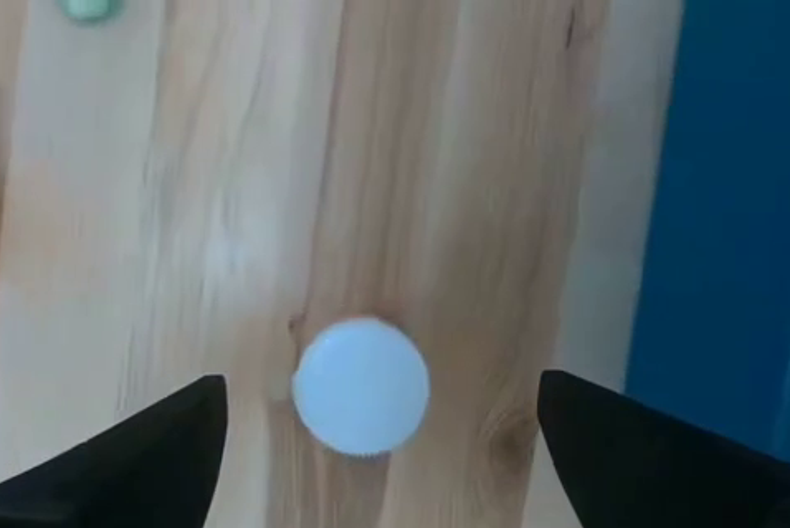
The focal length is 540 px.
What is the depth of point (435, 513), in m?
0.164
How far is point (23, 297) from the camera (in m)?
0.165
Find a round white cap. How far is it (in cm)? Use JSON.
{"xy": [359, 384], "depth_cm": 9.8}
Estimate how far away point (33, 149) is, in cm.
16.2
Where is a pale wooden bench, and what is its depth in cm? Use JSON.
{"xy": [212, 217], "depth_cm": 16.1}
